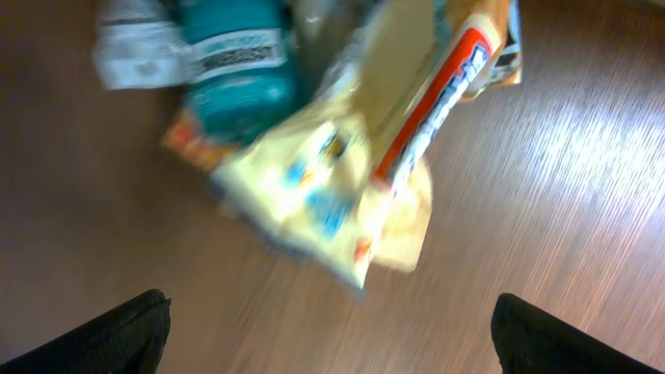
Is the surface at (183,33) more distant from the camera than 42 centimetres? Answer yes or no.
No.

Compute the norm of the vector from the surface at (183,33) to the surface at (27,350). I need it in centimeters. Tell me briefly.
It comes to 32.4 centimetres.

Depth-wise, the surface at (37,324) or the surface at (291,97): which comes first? Tell me briefly.
The surface at (291,97) is closest.

Which object has the greater depth, the surface at (175,30) or the surface at (129,88)? Tell me briefly.
It's the surface at (129,88).

How far back from the lens is the surface at (137,284)? I need it in centimeters. Tell me briefly.
Roughly 29.3 centimetres.

